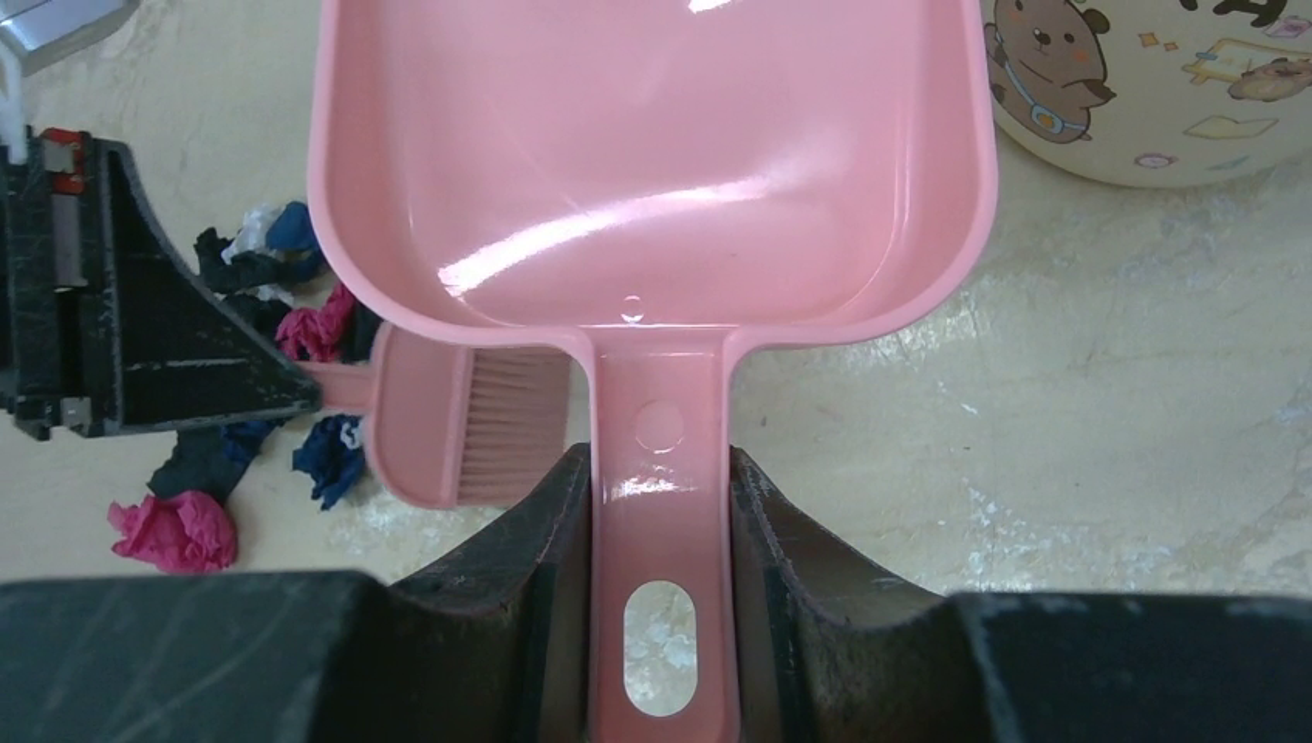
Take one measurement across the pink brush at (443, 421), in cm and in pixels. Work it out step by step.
Real span: about 12.8 cm
Edges: (326, 403), (563, 440)
Apparent span = sqrt((563 - 326)^2 + (440 - 403)^2) = 240 px
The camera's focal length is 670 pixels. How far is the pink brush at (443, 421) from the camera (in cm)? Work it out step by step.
Depth = focal length * real span / apparent span = 670 * 12.8 / 240 = 35.7 cm
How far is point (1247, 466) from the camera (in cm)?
32.9
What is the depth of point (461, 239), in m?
0.156
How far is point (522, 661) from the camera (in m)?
0.067
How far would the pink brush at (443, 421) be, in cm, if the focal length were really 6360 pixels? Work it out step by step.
Depth = focal length * real span / apparent span = 6360 * 12.8 / 240 = 339.2 cm
